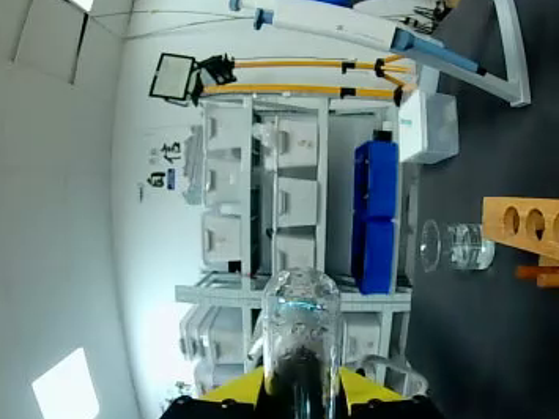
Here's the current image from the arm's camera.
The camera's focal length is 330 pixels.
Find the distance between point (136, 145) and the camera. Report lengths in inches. About 98.0 inches from the camera.
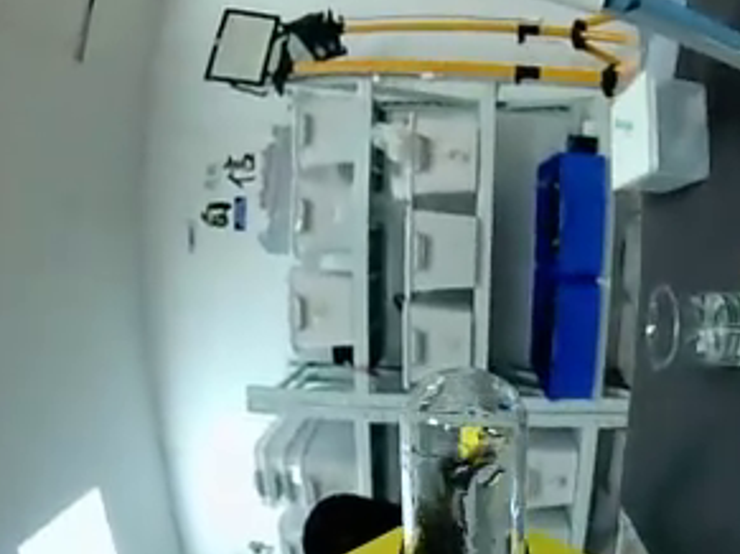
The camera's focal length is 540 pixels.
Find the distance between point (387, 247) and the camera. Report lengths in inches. About 89.6 inches from the camera.
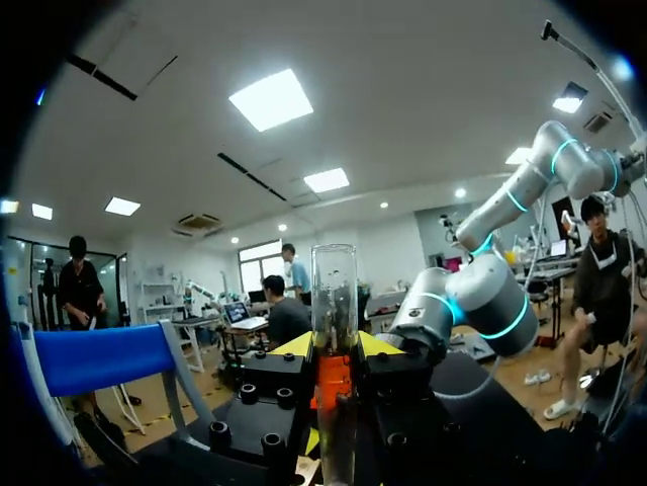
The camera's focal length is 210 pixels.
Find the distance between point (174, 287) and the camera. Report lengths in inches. About 150.0 inches from the camera.
